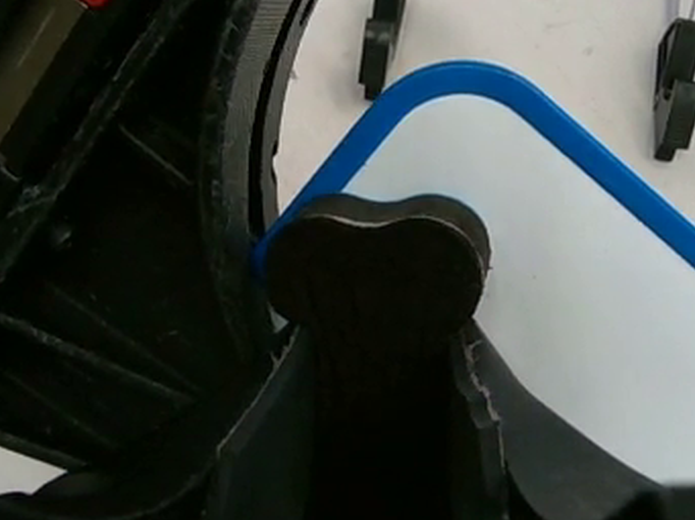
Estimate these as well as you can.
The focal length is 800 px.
the spot at pixel (431, 292) range from camera	13.2 cm
depth reading for the spot at pixel (7, 39)	11.7 cm
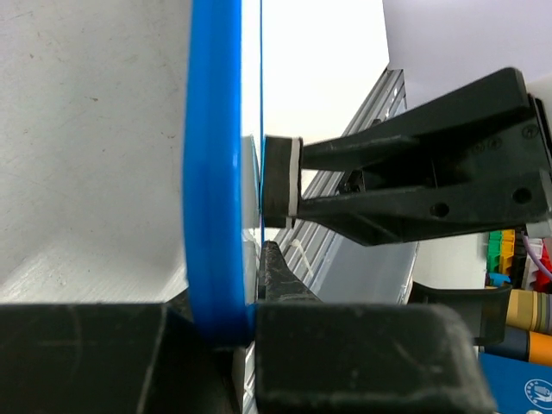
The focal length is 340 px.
the spot at pixel (394, 128) range from camera	17.6 cm
depth reading for the spot at pixel (65, 209)	18.4 cm
